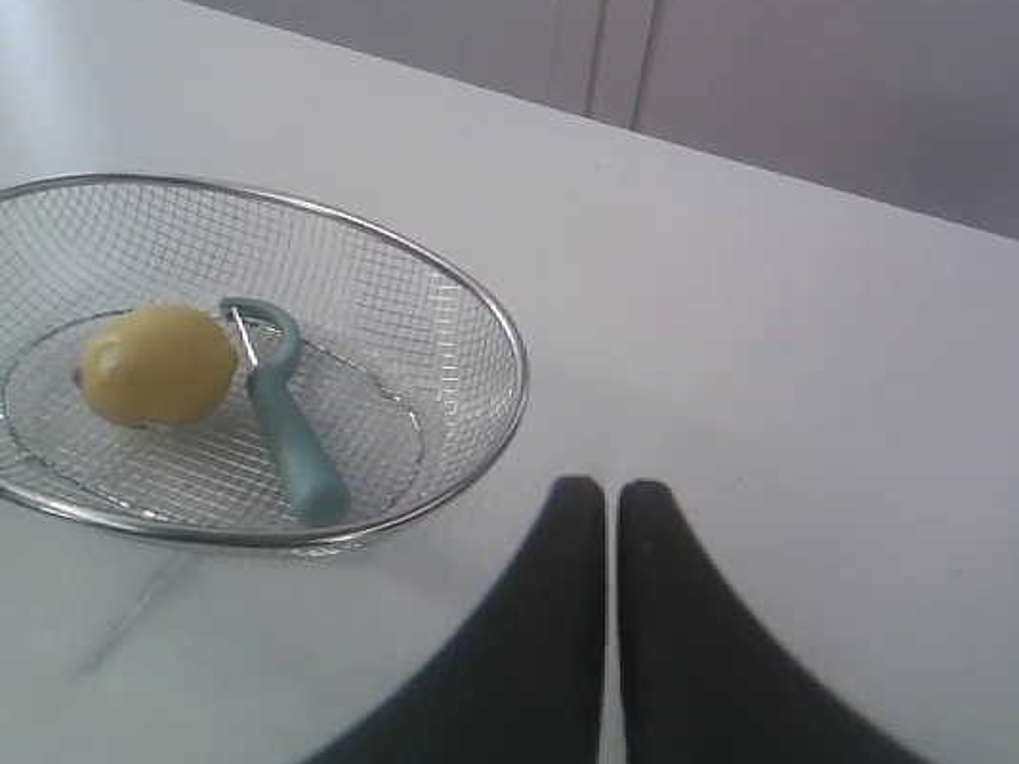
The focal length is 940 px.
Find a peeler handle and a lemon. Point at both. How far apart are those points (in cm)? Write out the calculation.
Peeler handle: pixel (315, 491), depth ≈ 41.3 cm
Lemon: pixel (159, 363), depth ≈ 42.8 cm
Offset in the image plane ≈ 9.3 cm
Depth offset = 42.8 − 41.3 = 1.5 cm
Total distance = √(offset in the image plane² + depth offset²) = √(9.3² + 1.5²) = 9.4 cm
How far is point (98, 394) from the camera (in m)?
0.424
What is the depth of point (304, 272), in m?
0.527
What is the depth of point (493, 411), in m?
0.446
